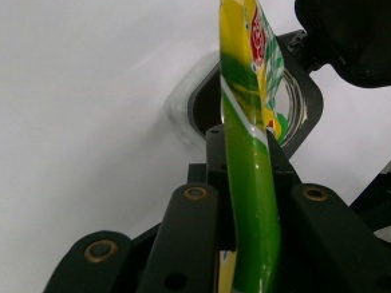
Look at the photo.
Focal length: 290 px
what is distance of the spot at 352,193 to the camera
31.6 cm
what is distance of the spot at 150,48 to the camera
22.8 cm
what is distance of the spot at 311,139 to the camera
28.7 cm
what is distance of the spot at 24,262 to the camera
22.5 cm
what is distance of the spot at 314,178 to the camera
29.6 cm
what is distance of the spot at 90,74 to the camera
21.8 cm
